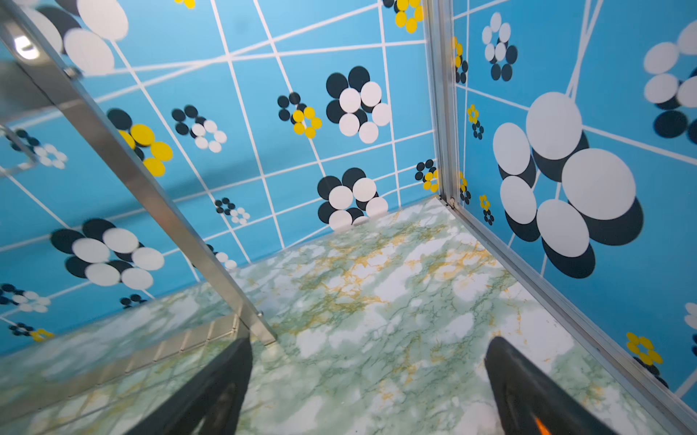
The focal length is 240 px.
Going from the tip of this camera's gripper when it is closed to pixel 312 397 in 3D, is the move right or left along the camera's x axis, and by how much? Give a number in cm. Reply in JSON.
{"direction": "left", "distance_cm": 6.1}

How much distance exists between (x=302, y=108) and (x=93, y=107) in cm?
33.1

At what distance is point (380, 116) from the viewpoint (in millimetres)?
527

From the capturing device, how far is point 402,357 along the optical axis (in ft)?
1.010

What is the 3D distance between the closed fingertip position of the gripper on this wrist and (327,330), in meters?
0.291

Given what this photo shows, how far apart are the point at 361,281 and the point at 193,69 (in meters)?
0.447

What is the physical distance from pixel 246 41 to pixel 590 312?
65.4 centimetres

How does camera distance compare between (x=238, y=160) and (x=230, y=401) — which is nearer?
(x=230, y=401)

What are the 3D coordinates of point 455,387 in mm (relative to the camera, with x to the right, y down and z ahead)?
(104, 181, 271)

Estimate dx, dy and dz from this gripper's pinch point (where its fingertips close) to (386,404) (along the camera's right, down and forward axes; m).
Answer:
(0.027, 0.149, 0.177)

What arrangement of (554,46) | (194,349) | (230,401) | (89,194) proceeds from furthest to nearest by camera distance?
(89,194)
(194,349)
(554,46)
(230,401)

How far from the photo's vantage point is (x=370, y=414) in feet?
0.878

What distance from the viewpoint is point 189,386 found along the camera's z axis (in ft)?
0.249

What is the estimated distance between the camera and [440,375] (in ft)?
0.929

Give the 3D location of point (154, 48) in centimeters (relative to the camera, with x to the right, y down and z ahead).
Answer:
(-33.6, -24.8, 39.3)

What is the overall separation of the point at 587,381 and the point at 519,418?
0.264 metres

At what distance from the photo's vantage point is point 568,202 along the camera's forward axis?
1.075 feet

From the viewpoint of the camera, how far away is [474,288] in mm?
360

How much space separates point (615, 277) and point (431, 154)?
39.1cm

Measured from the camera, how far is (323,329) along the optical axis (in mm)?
362

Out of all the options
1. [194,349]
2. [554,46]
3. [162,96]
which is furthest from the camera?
[162,96]

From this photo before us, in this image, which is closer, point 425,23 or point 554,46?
point 554,46

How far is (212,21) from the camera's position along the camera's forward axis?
39.4 cm

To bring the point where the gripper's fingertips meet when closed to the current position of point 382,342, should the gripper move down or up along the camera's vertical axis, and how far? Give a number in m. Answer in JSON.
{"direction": "down", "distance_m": 0.112}

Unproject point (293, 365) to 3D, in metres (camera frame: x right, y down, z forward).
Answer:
(-0.092, 0.192, 0.329)

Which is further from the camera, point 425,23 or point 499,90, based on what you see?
point 425,23

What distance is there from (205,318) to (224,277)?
21.6 centimetres
